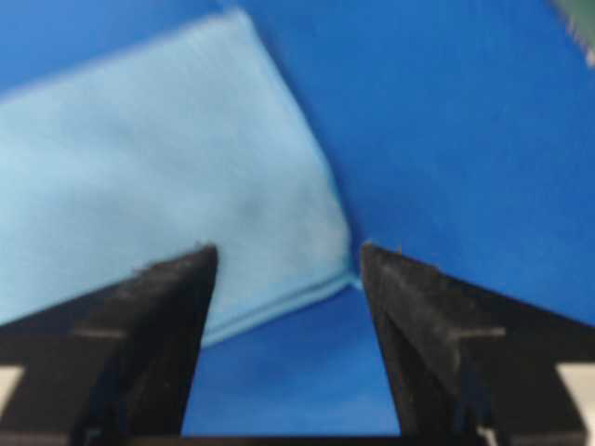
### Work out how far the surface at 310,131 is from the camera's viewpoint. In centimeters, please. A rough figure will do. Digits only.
29

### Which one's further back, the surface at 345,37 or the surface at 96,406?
surface at 345,37

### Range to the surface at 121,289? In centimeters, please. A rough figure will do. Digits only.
11

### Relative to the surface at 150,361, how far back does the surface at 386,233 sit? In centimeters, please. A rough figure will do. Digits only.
17

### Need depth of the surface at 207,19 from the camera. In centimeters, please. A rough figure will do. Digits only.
32

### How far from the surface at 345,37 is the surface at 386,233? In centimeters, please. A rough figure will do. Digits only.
11

